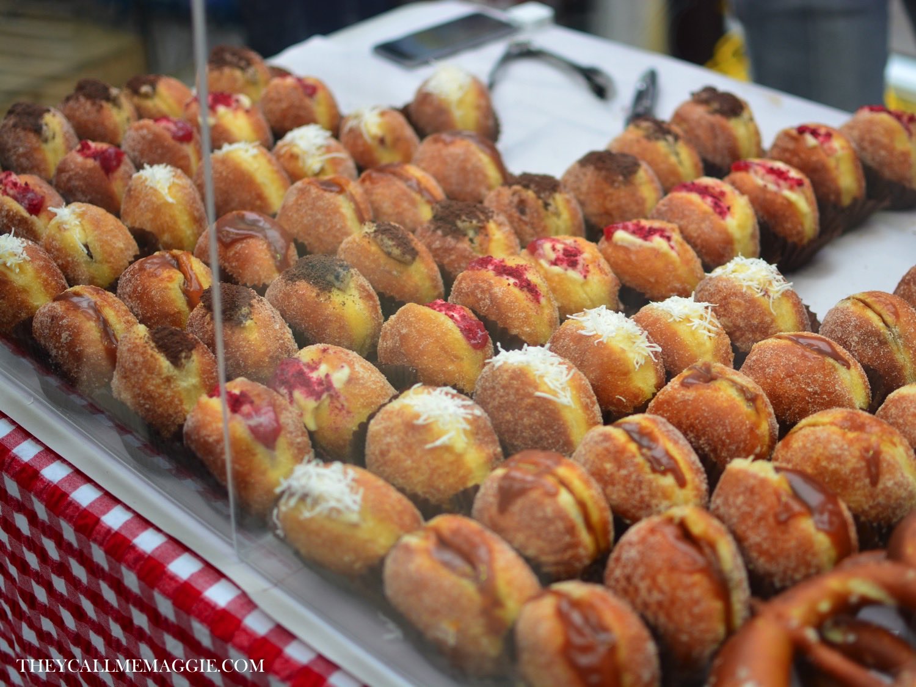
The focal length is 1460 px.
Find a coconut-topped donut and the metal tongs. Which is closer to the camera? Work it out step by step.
Coconut-topped donut: at (537, 400), depth ≈ 78.8 cm
Metal tongs: at (558, 60), depth ≈ 135.2 cm
Compare the depths: 78.8 < 135.2
Closer to the camera: coconut-topped donut
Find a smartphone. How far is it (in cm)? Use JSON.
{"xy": [444, 39], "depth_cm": 139.2}
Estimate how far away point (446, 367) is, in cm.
83.6
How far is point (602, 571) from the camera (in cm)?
71.0
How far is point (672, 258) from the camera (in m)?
0.937
